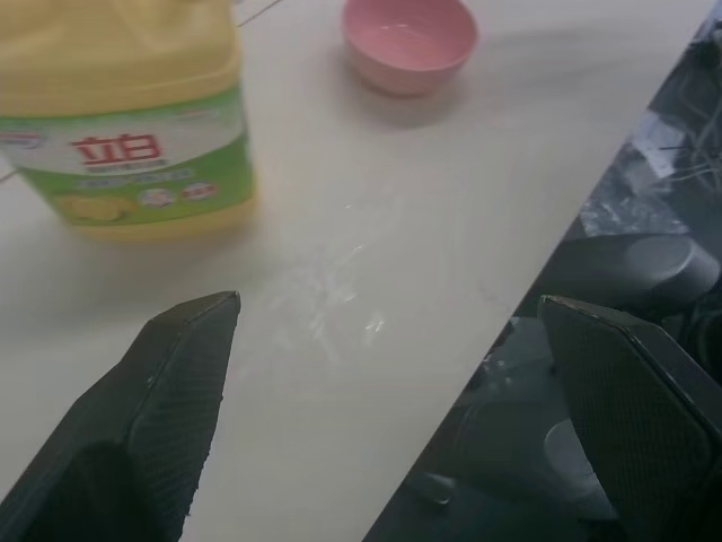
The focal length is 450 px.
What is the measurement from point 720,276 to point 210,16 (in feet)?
1.764

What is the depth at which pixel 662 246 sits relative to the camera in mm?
480

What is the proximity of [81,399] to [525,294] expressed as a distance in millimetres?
378

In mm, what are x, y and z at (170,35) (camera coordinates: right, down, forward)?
(-94, -117, 218)

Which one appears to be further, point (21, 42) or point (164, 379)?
point (21, 42)

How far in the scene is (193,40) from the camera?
22.3 centimetres

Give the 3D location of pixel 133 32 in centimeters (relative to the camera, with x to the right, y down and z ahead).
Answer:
(-11.0, -11.6, 21.3)

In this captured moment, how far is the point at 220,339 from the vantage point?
8.8 centimetres

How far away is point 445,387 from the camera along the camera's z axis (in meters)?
0.344

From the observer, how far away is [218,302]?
90mm

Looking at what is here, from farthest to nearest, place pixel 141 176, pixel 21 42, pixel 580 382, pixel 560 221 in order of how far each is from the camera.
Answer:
pixel 560 221, pixel 141 176, pixel 21 42, pixel 580 382

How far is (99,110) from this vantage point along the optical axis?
22.5 centimetres

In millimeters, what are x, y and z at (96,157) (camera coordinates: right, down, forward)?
(-152, -66, 253)

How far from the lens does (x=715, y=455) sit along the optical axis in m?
0.056

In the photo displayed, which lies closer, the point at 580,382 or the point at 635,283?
the point at 580,382

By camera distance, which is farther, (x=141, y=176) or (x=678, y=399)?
(x=141, y=176)

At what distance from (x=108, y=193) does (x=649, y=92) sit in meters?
0.568

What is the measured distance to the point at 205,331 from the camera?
0.080 metres

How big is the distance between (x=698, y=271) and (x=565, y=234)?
0.160m

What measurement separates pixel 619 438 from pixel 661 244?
0.504 meters

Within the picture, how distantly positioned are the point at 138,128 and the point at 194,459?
0.721 ft

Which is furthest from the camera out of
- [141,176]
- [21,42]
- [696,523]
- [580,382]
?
[141,176]

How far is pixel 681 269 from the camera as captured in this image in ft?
1.508
